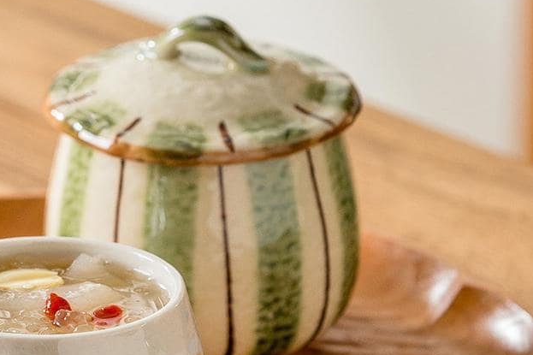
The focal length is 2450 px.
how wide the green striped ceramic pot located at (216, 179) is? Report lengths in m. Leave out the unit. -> 0.075
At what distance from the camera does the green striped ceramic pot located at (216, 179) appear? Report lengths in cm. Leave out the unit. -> 68.1
